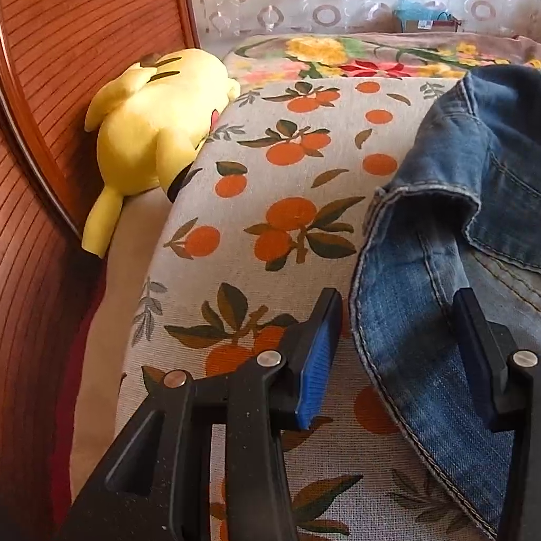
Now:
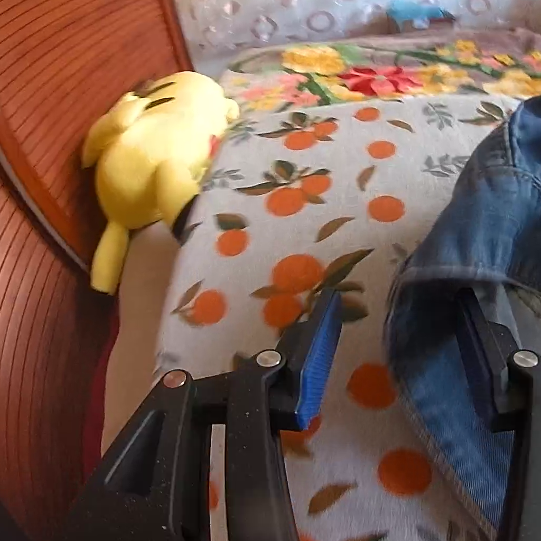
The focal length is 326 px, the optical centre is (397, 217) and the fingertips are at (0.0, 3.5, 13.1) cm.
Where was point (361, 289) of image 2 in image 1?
[350, 230]
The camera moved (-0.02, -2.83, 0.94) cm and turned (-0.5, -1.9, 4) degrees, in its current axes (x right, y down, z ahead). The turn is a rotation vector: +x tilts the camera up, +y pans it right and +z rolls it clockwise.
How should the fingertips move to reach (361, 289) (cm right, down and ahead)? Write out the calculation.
Same point in image 1: (350, 230)
Lens distortion: small
Corrected for the turn = (350, 230) rotated by (0.5, 1.9, -4) degrees = (362, 230)
Shift in y = 230 - 289 = -59 px
Pixels from centre = 230 - 217 = 13 px
Depth = (focal length * move down - pixels from centre * move ahead) / shift = (326 * (-2.83) - 13 * 0.94) / (-59) = (-922.58 - 12.22) / (-59) = -934.8 / (-59) = 15.8 cm
Right of the camera = (x - centre x) * depth / focal length = (361 - 397) * 15.8 / 326 = -1.7 cm
Down from the camera = (y - centre y) * depth / focal length = (289 - 217) * 15.8 / 326 = 3.5 cm
From the fingertips = (right, down, depth) - fingertips = (-1.7, 3.5, 15.8) - (0.0, 3.5, 13.1) = (-1.7, 0.0, 2.7) cm
Between the fingers? no
